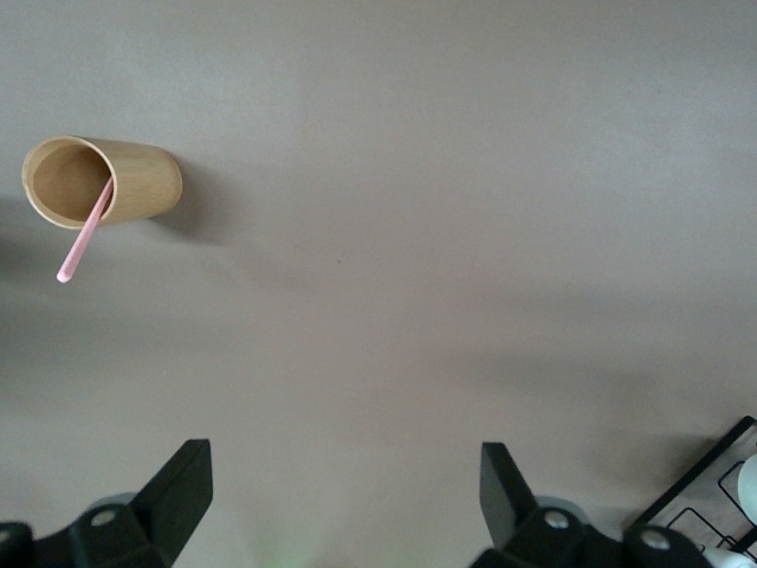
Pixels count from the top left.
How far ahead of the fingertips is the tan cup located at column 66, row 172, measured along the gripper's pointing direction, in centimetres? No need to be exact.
29 centimetres from the fingertips.
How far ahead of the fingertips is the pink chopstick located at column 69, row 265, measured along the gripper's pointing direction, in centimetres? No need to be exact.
18 centimetres from the fingertips.
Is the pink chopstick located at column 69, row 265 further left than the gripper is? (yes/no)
Yes.
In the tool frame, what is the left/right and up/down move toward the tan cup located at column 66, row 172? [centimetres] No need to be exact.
Go 29 centimetres left and 14 centimetres up.
